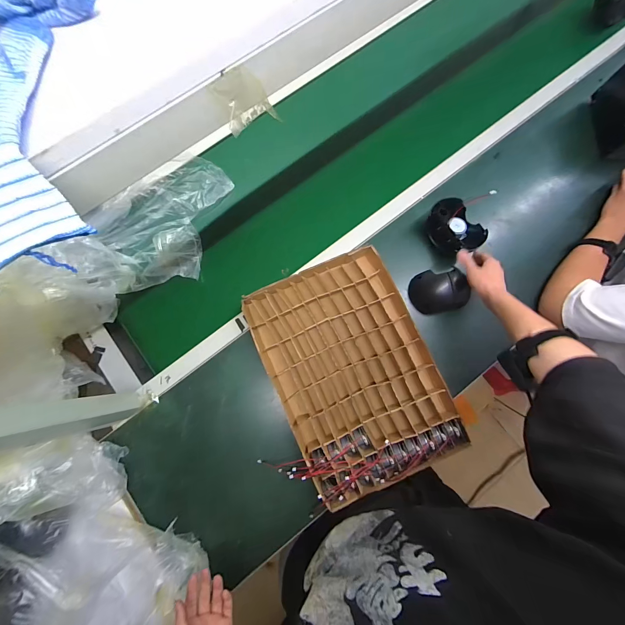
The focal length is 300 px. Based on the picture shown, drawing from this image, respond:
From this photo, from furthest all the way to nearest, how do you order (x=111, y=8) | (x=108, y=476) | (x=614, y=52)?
1. (x=614, y=52)
2. (x=108, y=476)
3. (x=111, y=8)

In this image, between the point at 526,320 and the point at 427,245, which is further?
the point at 427,245

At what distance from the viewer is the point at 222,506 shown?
0.610m

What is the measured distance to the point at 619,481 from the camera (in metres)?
0.231

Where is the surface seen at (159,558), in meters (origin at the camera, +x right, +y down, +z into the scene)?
(-0.296, 0.476, 0.571)

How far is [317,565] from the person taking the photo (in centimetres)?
43.0

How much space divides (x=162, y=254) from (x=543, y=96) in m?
1.062

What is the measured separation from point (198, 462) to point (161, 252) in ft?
1.595

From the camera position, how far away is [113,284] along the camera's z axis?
724 millimetres

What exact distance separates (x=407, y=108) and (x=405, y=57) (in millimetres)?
159

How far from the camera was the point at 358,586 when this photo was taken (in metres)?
0.295

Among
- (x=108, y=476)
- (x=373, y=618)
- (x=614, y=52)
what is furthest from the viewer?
(x=614, y=52)

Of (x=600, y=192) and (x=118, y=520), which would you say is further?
(x=600, y=192)

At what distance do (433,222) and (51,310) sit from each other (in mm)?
873

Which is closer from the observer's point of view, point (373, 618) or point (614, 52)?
point (373, 618)

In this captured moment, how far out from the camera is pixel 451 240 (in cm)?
66.2

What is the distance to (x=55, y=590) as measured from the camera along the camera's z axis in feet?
1.653

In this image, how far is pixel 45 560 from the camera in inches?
20.25

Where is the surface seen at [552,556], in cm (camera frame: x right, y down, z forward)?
(17.5, 17.7, 21.5)

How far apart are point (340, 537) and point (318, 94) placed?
3.465 feet

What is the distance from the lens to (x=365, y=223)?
742 mm

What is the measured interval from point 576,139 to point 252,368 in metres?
1.007

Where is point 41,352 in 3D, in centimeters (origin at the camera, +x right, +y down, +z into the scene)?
(-57.6, 8.4, 62.9)
